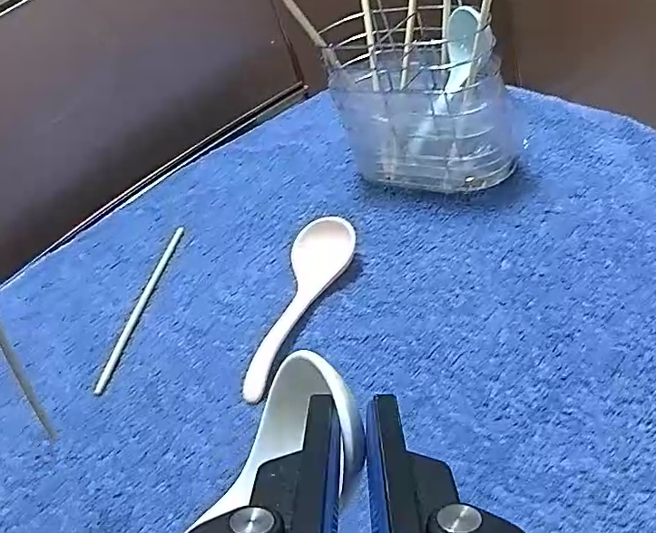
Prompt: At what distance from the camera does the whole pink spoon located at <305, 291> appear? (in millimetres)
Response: 391 millimetres

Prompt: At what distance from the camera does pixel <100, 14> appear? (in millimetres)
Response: 609 millimetres

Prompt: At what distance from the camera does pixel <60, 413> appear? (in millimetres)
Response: 371 millimetres

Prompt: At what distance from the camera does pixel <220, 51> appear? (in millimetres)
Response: 742 millimetres

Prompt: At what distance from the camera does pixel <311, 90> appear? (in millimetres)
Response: 864 millimetres

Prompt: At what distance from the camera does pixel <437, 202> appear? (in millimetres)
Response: 439 millimetres

